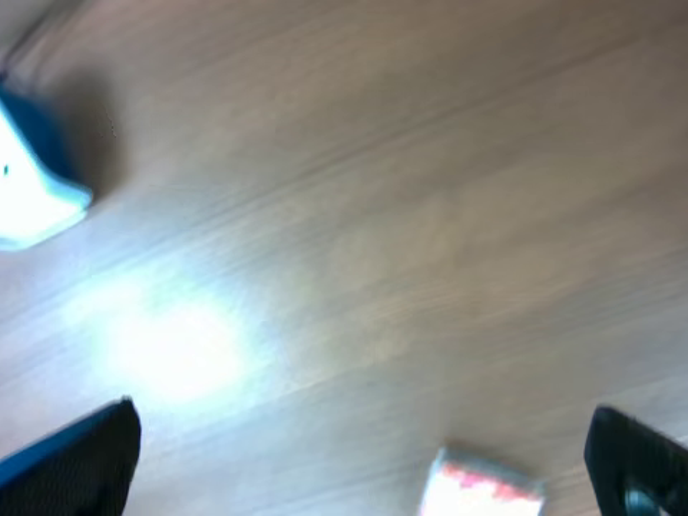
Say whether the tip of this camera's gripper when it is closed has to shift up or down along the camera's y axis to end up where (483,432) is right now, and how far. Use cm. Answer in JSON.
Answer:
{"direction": "down", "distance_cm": 9.2}

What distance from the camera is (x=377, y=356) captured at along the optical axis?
0.35 meters

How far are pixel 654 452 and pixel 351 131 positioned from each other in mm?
314

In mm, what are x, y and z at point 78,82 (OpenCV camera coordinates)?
(-233, -154, 415)

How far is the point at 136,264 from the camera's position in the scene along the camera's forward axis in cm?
40.2

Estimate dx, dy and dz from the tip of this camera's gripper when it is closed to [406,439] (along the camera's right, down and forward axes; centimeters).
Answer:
(4.3, 10.1, 25.2)

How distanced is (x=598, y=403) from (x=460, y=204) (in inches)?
6.64

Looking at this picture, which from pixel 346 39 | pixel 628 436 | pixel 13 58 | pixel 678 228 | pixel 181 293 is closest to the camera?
pixel 628 436

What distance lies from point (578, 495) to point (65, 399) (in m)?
0.43

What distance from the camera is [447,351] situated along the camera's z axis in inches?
13.33

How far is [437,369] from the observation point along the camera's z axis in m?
0.34

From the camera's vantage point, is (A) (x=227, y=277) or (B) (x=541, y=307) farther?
(A) (x=227, y=277)

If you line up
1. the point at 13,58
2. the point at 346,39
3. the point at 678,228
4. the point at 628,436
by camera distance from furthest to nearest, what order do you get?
the point at 13,58, the point at 346,39, the point at 678,228, the point at 628,436

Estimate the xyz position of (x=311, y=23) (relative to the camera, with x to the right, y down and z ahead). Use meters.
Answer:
(-0.025, -0.183, 0.362)

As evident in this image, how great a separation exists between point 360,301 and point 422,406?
9.0 cm

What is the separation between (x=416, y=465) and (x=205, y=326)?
0.652 ft

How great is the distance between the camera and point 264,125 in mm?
373

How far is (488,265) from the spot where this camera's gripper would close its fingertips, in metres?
0.26

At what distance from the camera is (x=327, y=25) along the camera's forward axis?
35.9cm

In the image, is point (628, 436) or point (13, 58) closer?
point (628, 436)

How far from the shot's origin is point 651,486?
0.07 metres

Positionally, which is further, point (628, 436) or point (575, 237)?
point (575, 237)

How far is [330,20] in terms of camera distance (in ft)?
1.18

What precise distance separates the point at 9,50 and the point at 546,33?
46.2 centimetres

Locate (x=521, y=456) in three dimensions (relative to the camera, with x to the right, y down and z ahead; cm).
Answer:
(12.7, 14.2, 32.6)

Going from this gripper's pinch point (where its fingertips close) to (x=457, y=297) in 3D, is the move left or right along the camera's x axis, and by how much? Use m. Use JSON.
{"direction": "right", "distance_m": 0.080}

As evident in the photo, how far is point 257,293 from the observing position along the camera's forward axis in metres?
0.38
